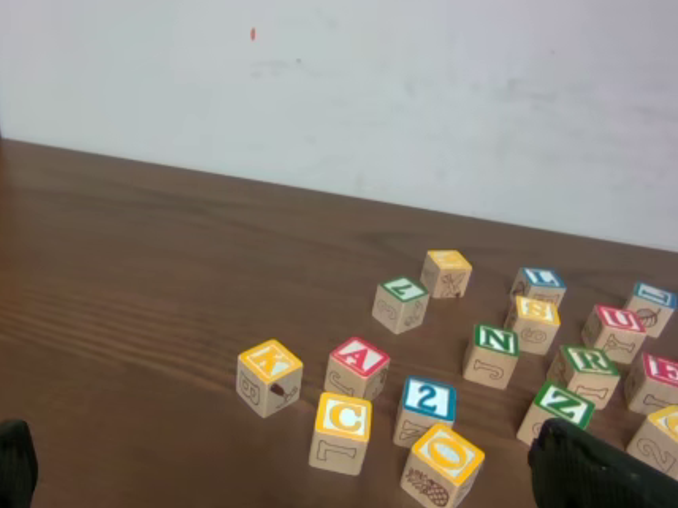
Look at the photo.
Moving the block @ [445, 458] toward the yellow-faced cube @ [445, 274]: up or down, as seen in the picture? -> Up.
Is the yellow-faced cube @ [445, 274] too wide to fit between gripper fingers that open to 7.7 cm? -> No.
Seen from the camera, does the yellow-faced cube @ [445, 274] have to move closer or farther to get over to the block @ [445, 458]? -> Closer.
To be centred horizontally in the shot, must the block @ [445, 458] move to the right or to the left? -> Left.
